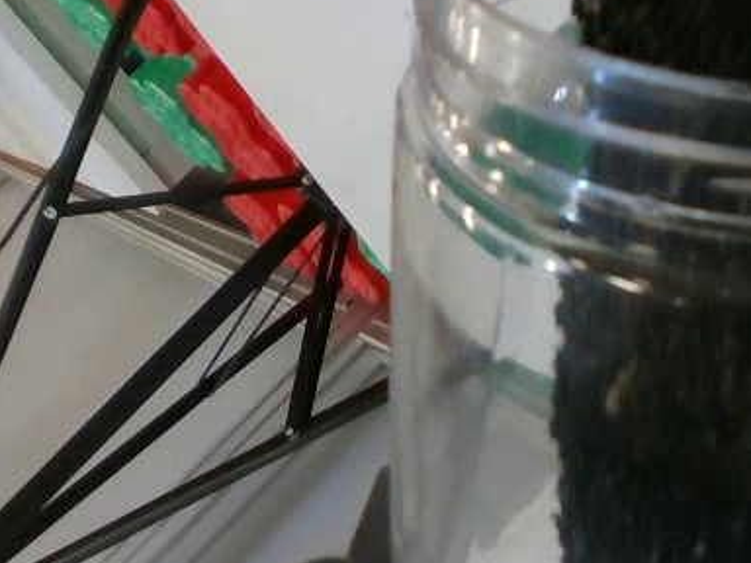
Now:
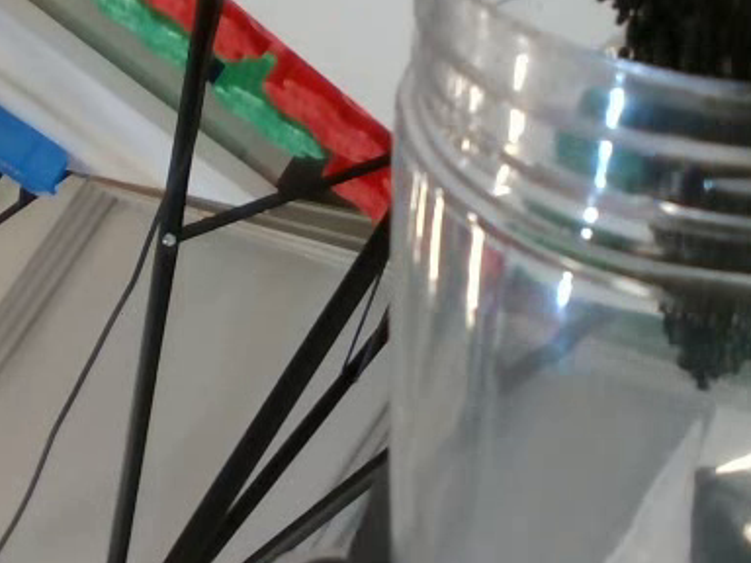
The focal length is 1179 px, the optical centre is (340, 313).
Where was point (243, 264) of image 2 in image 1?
[124, 266]
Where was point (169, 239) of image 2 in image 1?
[50, 212]
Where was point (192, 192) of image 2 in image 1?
[83, 176]
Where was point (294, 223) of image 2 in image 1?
[175, 231]
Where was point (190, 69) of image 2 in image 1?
[106, 52]
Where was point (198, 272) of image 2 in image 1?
[77, 265]
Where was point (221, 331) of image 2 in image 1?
[88, 327]
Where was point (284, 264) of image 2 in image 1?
[165, 274]
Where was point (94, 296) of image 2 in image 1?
out of view
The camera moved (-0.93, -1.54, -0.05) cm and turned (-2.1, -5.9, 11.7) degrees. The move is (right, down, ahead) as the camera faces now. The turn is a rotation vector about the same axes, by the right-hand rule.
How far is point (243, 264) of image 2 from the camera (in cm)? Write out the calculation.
In image 1: (124, 266)
Lens distortion: small
Corrected for the turn = (124, 266) rotated by (2.1, 5.9, -11.7) degrees = (237, 256)
Parallax in y = 256 - 264 = -8 px, too small to triangulate
Estimated depth: about 205.1 cm
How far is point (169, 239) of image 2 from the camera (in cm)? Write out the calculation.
In image 1: (50, 212)
Lens distortion: small
Corrected for the turn = (50, 212) rotated by (2.1, 5.9, -11.7) degrees = (156, 219)
Parallax in y = 219 - 239 = -20 px
Pixels from centre = 219 - 313 = -94 px
Depth = (focal length * move down - pixels from centre * move ahead) / parallax = (1179 * (-1.54) - (-94) * (-0.05)) / (-20) = (-1815.66 - 4.7) / (-20) = -1820.36 / (-20) = 91.0 cm
